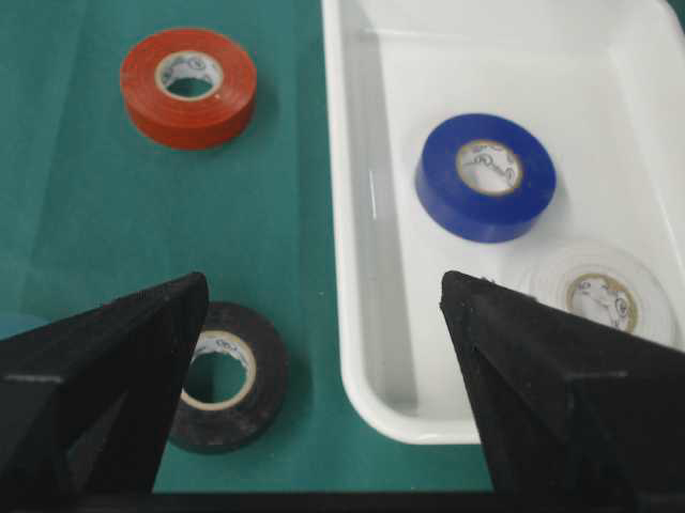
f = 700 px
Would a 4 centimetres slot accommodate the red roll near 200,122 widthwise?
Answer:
no
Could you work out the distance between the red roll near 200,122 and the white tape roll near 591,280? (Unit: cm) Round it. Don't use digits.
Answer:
twenty-one centimetres
